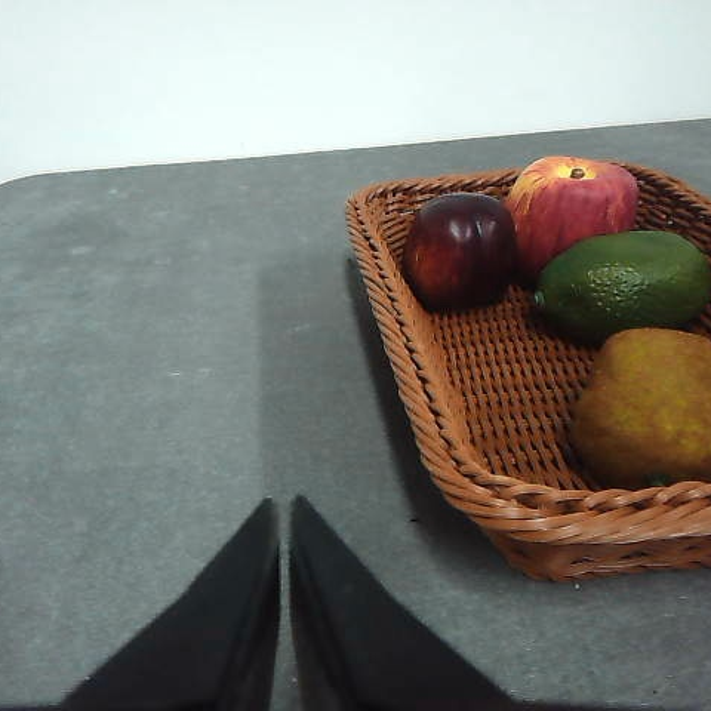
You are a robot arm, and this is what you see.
1. Tap the yellow-brown fruit at (658,405) on its side farthest from the dark red fruit at (459,249). Does it scoot left or right as the camera sees it?
A) right B) left
B)
2. To move the green avocado-like fruit at (625,283) farther from the middle of the picture, which way would it have to go, right or left?
A) left B) right
B)
3. Suppose the yellow-brown fruit at (658,405) gets flicked horizontally so it leaves the picture as soon as possible. Does it go right or left?
A) right B) left
A)
4. Which way, right or left in the image, would the green avocado-like fruit at (625,283) be shoved if the dark red fruit at (459,249) were pushed straight into it?
A) left B) right
B)
